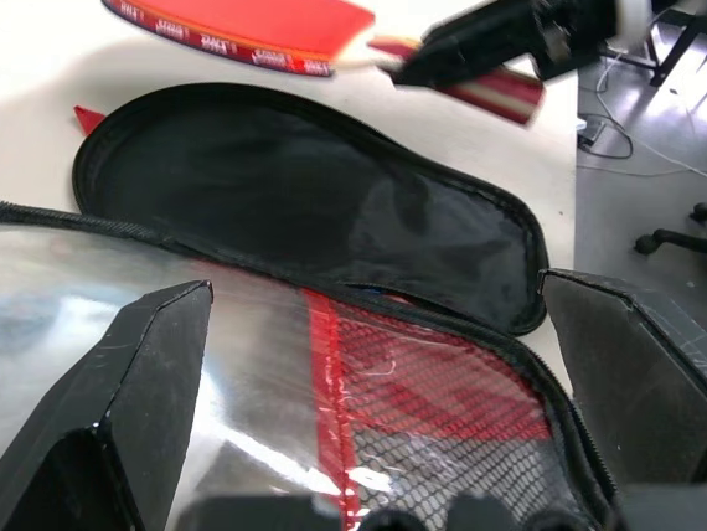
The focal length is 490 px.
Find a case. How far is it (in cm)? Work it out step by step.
Pixel: (304, 202)
Edges: (96, 128), (546, 255)
Size in pixels = sqrt((546 - 96)**2 + (255 - 128)**2) = 468 px
Physical size ~ 25.7 cm
Depth = focal length * physical size / size in pixels = 490 * 25.7 / 468 = 26.9 cm
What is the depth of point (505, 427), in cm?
18.4
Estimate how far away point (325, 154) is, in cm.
30.7
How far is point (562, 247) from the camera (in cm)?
28.0
